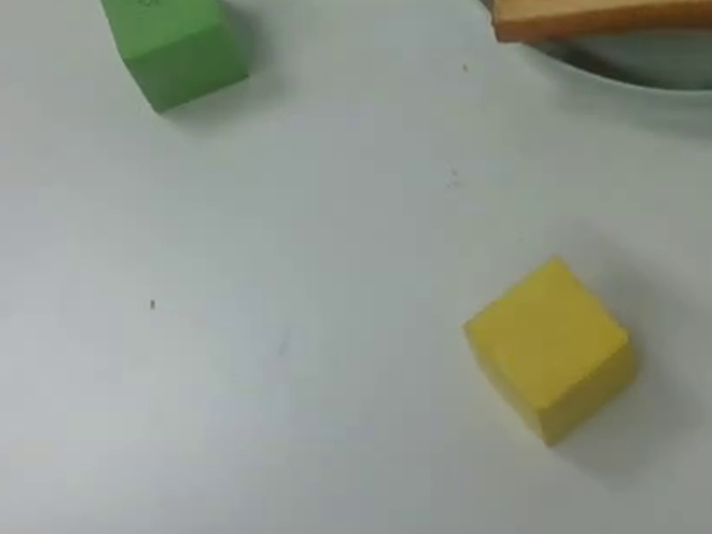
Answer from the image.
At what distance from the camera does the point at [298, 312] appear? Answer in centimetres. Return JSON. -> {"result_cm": 50.9}
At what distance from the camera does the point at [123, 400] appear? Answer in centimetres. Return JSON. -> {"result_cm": 50.9}
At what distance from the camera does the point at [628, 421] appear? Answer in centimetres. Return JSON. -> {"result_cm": 47.3}
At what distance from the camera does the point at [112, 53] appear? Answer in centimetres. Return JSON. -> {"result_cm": 56.3}
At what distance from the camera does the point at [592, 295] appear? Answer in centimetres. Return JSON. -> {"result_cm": 45.2}
